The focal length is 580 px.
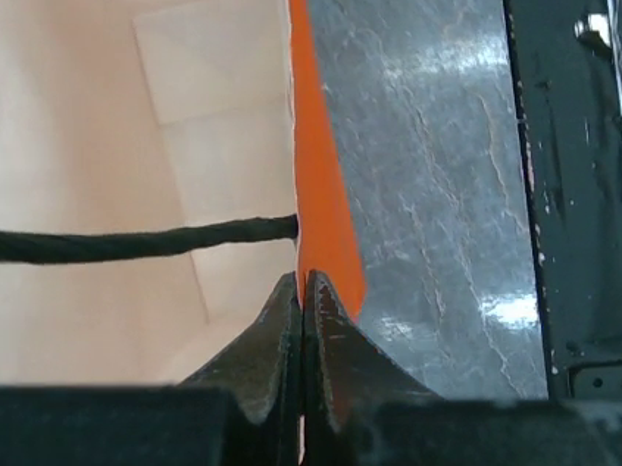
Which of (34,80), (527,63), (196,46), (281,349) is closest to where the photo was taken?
(281,349)

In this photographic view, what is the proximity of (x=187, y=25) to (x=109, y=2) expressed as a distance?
0.08m

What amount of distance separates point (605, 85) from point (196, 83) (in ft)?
0.93

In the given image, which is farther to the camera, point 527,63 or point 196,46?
point 196,46

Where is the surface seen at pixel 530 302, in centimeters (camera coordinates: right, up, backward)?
(14.6, -4.6, -38.4)

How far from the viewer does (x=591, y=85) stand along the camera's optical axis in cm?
36.8

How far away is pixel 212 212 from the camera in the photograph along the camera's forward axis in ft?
1.40

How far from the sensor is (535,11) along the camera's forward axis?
0.37 metres

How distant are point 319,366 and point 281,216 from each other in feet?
1.05

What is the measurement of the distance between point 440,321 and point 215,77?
0.782ft

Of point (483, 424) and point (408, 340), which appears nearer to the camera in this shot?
point (483, 424)

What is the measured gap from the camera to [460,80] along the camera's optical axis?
0.38 metres

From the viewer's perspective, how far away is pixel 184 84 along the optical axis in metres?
0.43

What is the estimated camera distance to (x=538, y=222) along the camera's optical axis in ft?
1.24

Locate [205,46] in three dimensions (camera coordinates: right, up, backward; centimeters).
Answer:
(-7.9, 13.9, -42.5)

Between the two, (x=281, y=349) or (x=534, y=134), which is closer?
(x=281, y=349)

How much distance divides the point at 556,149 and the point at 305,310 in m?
0.31

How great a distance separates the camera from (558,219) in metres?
0.38

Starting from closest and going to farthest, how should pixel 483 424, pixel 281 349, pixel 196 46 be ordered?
pixel 483 424 < pixel 281 349 < pixel 196 46

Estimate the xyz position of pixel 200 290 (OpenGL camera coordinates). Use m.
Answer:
(-0.082, -0.042, -0.428)

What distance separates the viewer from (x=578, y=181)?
373mm

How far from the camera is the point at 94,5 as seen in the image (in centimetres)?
46.2

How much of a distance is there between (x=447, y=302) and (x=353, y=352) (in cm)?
30.9
